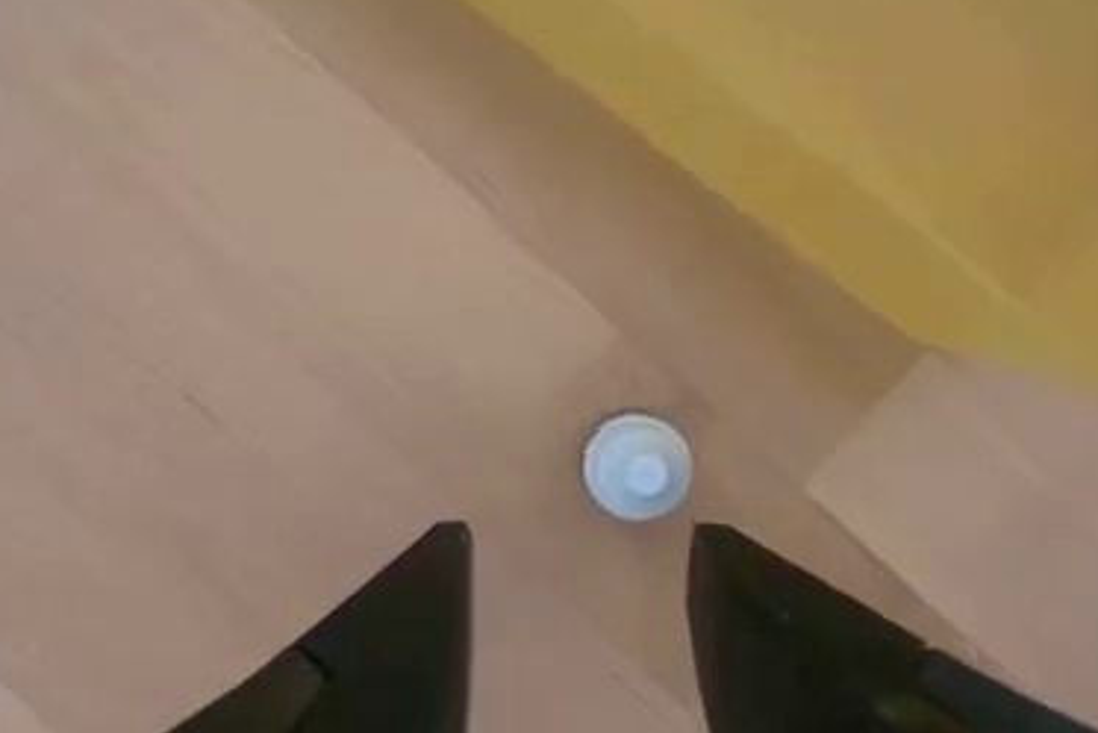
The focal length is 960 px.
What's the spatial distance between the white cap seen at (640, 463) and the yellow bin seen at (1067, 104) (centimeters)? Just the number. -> 10.9
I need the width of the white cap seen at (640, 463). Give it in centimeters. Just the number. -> 2.1
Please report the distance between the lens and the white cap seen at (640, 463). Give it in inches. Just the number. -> 7.1
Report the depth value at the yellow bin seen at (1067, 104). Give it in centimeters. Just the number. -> 18.5
